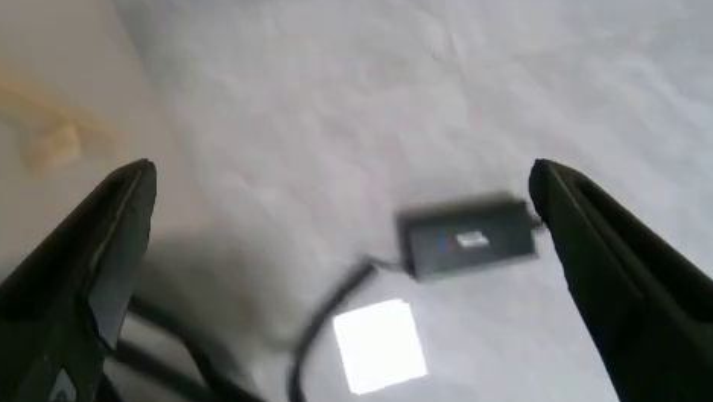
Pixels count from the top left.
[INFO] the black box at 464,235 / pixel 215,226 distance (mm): 394
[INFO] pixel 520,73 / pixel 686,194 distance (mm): 328
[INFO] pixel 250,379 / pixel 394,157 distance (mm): 417
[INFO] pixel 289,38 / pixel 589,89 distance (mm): 508
